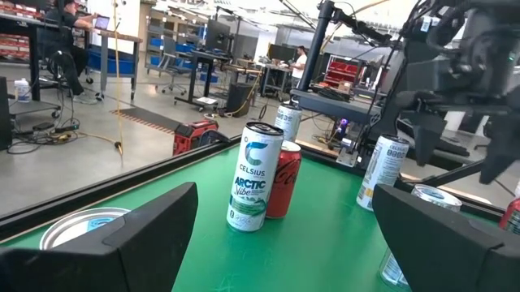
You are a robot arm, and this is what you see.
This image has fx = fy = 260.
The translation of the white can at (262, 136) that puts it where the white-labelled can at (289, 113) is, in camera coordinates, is 6 cm right, 6 cm up and 26 cm forward.
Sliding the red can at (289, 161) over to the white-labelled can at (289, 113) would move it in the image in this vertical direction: up.
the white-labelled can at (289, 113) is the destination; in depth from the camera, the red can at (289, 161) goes farther
